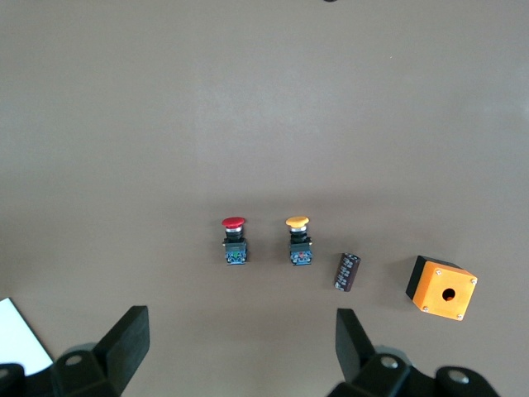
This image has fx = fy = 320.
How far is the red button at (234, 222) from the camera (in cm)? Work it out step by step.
True size ≈ 3.9 cm
Edges: (221, 222), (244, 222)
Size in the image = 244 - 221 = 23 px
Distance from the camera = focal length · true size / size in the image = 320 · 3.9 / 23 = 54.3 cm
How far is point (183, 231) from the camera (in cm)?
57.3
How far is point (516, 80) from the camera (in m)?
0.515
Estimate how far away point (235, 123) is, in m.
0.539
